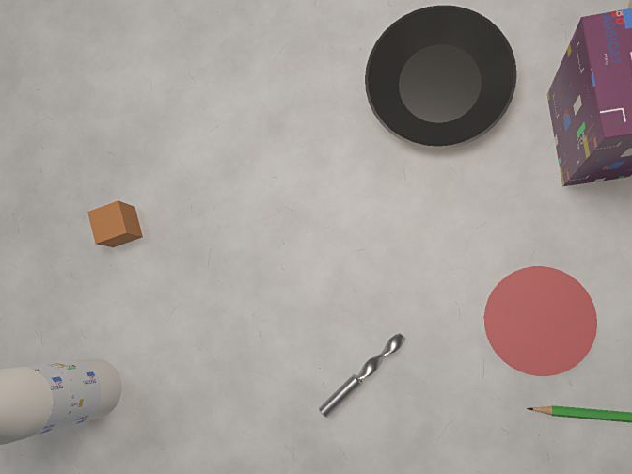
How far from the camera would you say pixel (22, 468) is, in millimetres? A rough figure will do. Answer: 663 millimetres.
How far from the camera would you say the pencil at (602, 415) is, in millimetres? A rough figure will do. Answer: 547 millimetres.
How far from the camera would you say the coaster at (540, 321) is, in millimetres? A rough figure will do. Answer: 573 millimetres.
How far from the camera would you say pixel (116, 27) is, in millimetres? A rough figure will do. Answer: 709 millimetres.
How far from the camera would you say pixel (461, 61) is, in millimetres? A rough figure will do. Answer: 620 millimetres.
